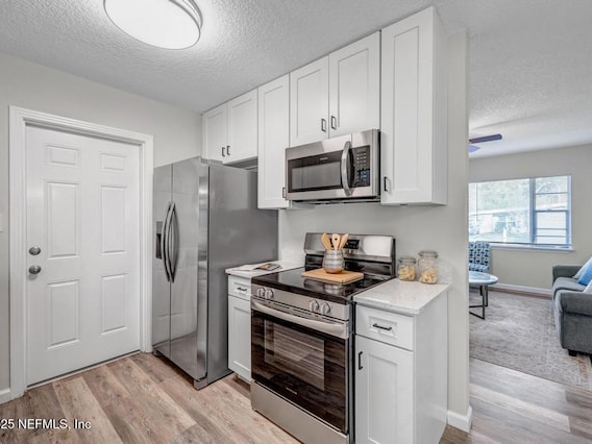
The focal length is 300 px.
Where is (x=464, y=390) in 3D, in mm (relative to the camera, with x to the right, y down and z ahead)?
(1062, 1059, 1818)

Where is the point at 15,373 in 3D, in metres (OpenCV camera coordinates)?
(-2.03, 1.10, 2.23)

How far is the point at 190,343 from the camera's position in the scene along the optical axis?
2393 millimetres

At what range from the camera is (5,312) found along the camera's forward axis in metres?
2.21

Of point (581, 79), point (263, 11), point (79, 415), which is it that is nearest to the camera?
point (263, 11)

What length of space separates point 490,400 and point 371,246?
4.70ft

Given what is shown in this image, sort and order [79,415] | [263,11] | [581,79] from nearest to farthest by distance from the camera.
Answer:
[263,11], [79,415], [581,79]

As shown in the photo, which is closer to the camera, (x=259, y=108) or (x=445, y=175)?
(x=445, y=175)

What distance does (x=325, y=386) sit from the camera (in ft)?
5.24

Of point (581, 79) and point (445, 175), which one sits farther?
point (581, 79)

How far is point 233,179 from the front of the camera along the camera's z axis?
8.21 feet

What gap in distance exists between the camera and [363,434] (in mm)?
1555

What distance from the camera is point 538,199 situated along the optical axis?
505 centimetres

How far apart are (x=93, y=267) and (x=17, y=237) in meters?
0.57

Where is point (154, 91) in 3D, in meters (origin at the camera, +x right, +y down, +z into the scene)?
(-1.29, -1.20, 2.77)

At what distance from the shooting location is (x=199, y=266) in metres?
2.32

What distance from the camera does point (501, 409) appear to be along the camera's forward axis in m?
2.01

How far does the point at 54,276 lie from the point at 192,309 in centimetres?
117

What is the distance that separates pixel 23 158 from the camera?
2.29 meters

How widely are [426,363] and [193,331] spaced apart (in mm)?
1717

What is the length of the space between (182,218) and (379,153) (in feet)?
5.36

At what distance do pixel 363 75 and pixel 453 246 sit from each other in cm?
124

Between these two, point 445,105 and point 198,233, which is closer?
point 445,105
